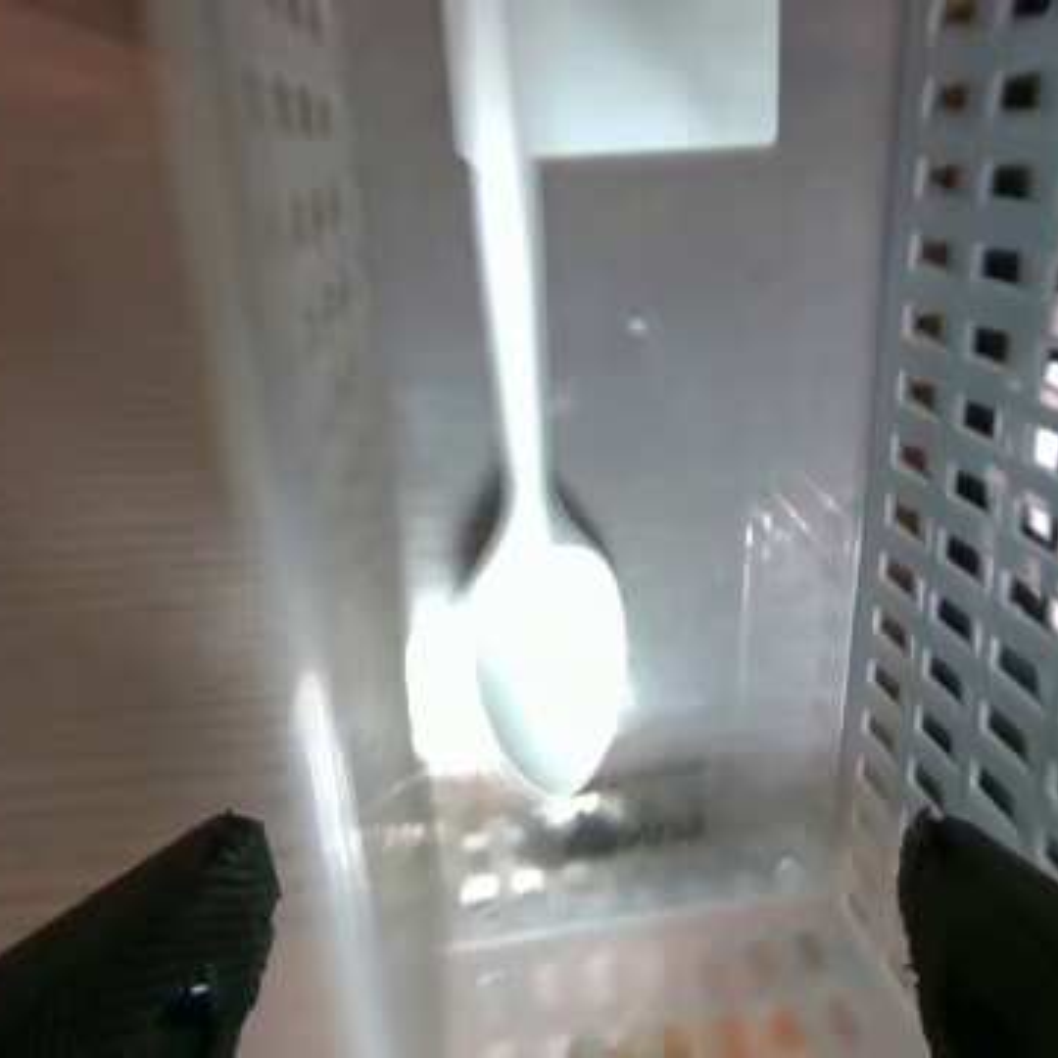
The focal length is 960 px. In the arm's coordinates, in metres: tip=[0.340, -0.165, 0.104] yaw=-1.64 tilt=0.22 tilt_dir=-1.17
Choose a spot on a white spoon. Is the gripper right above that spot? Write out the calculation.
White spoon: pixel (542, 598)
Spot straight below the gripper: (465, 504)
Error right in the image ≈ 0.016 m
Error up in the image ≈ -0.022 m
Image right, in the arm's axes = (cos(yaw), sin(yaw)) = (cos(-1.64), sin(-1.64)) = (-0.069, -0.998)
Image up, in the arm's axes = (-sin(yaw), cos(yaw)) = (0.998, -0.069)
Move = error right × image right + error up × image up = 0.016 × (-0.069, -0.998) + (-0.022) × (0.998, -0.069) = (-0.023, -0.014) m
Target = tip + move = (0.340, -0.165) + (-0.023, -0.014) = (0.317, -0.179) m
Distance to move = √((-0.023)² + (-0.014)²) = 0.027 m
Lined up (within 0.02 m)? 0.027 ≥ 0.02, so no
